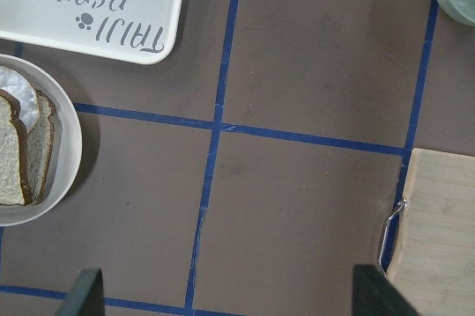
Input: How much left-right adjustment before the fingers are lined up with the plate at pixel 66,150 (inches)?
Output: left: 6.6 in
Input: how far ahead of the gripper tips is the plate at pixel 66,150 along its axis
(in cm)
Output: approx. 33.2 cm
